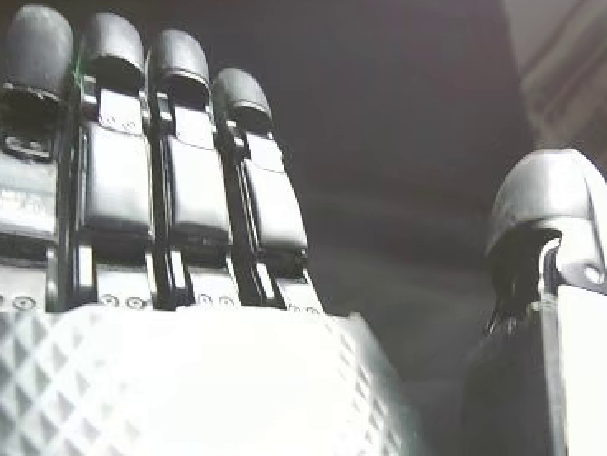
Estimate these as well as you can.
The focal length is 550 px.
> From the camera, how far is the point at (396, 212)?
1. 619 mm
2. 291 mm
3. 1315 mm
1
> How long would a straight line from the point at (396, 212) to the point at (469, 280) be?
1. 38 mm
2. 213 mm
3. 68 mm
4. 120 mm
4
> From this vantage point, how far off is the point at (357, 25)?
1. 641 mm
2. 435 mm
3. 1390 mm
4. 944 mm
1
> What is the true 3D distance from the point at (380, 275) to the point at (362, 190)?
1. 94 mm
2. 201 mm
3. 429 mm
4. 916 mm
1
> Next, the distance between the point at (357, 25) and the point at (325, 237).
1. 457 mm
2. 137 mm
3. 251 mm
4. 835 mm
3
